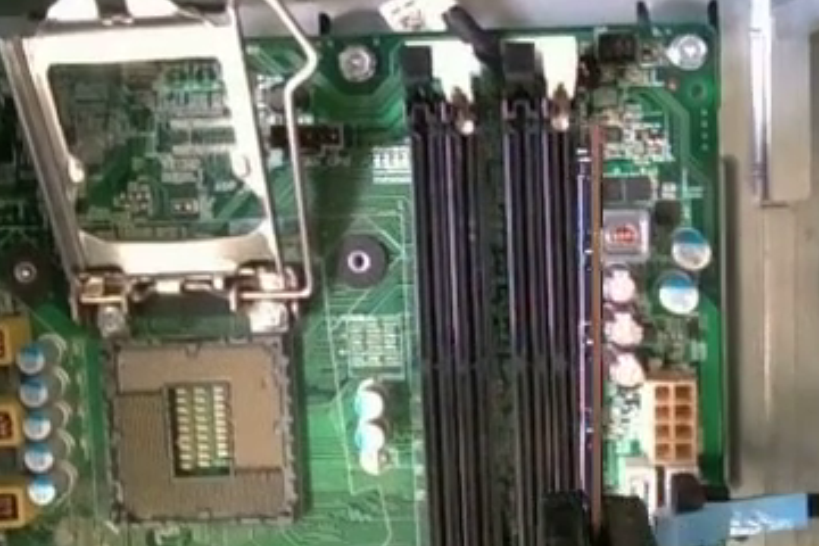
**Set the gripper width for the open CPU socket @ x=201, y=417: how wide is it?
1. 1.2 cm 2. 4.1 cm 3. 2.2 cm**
2

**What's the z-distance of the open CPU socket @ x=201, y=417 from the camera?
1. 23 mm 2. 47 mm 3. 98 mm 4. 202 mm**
4

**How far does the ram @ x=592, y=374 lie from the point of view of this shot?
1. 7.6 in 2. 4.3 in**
1

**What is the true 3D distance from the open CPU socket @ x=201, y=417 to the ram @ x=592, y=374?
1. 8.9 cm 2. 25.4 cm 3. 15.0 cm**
1

